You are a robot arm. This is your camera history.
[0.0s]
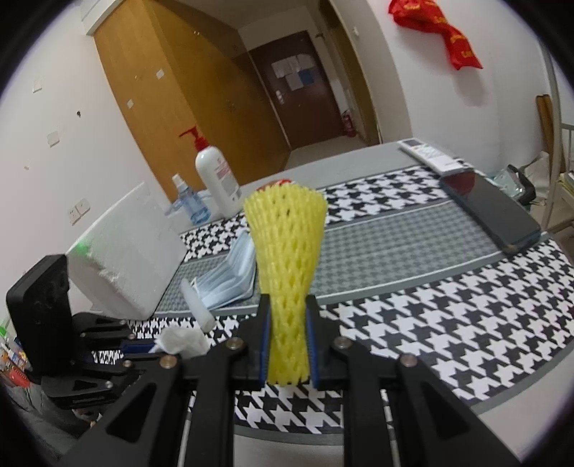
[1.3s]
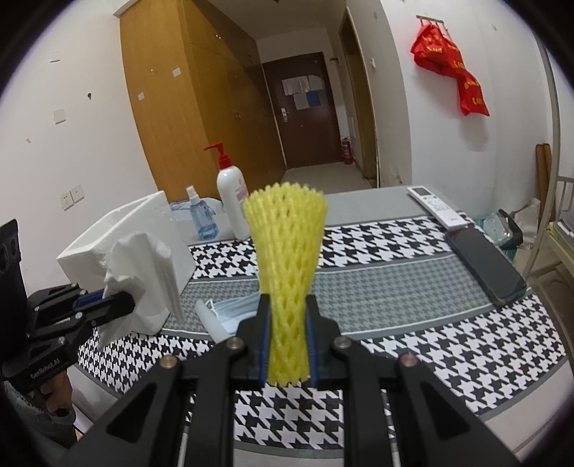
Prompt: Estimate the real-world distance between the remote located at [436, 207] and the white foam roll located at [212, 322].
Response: 0.433 m

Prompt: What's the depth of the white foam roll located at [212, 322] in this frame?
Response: 0.253 m

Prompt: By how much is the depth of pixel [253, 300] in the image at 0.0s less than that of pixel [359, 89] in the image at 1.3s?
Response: 1.804 m

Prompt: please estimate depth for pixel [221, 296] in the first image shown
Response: 0.241 m

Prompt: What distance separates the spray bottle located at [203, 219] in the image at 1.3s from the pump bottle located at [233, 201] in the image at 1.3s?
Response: 0.117 m

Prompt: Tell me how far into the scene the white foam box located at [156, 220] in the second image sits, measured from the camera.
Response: 0.298 m

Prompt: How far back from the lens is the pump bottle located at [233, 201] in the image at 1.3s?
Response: 0.400 m

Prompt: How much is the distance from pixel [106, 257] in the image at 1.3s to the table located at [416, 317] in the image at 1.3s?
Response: 0.372 m

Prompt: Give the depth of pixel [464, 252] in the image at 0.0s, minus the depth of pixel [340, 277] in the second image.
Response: -0.128 m

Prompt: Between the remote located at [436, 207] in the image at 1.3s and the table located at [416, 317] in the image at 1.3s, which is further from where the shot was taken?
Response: the remote

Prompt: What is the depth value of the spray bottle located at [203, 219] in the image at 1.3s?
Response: 0.471 m

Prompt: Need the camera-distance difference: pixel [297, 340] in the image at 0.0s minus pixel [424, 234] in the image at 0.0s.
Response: -0.109 m

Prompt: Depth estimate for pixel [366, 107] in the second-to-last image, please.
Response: 2.168 m

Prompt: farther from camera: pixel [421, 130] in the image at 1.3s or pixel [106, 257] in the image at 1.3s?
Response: pixel [421, 130] in the image at 1.3s

